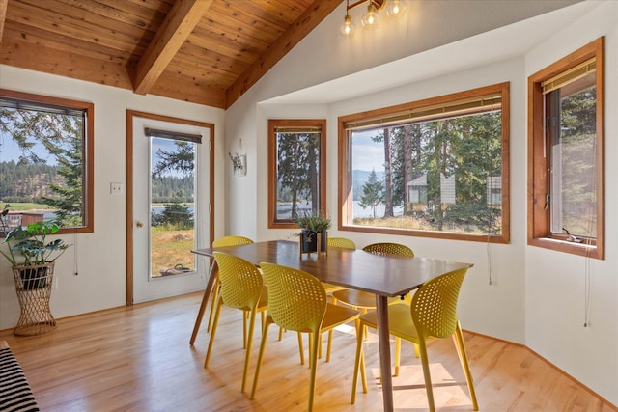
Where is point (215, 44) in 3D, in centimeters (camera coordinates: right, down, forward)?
(-99, -171, 376)

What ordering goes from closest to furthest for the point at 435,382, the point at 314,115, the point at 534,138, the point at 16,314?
the point at 435,382 → the point at 534,138 → the point at 16,314 → the point at 314,115

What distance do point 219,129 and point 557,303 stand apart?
12.8ft

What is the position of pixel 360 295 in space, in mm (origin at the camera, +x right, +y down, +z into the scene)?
(375, 652, 2570)

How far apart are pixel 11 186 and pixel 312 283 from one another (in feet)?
9.96

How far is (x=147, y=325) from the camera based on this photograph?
3.17 meters

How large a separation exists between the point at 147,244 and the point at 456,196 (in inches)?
128

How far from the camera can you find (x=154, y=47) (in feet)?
11.1

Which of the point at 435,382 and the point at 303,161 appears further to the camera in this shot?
the point at 303,161

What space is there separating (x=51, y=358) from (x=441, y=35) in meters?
3.64

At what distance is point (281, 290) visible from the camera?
1.91 metres

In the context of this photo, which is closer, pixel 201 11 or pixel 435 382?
pixel 435 382

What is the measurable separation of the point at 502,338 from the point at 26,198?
4.27 m

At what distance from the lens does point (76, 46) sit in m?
3.34

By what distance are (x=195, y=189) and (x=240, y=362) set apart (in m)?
2.43

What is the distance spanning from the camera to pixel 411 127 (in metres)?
3.50

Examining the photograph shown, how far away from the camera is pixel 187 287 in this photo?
13.9 ft

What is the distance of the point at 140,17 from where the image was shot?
322cm

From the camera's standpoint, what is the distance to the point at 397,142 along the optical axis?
11.9 ft

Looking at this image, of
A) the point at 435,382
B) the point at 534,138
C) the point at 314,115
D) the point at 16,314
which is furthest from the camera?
the point at 314,115

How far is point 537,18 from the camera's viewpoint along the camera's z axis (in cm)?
217

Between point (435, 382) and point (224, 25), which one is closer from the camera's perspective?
point (435, 382)

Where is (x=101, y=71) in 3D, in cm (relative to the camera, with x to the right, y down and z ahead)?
(-208, -135, 356)
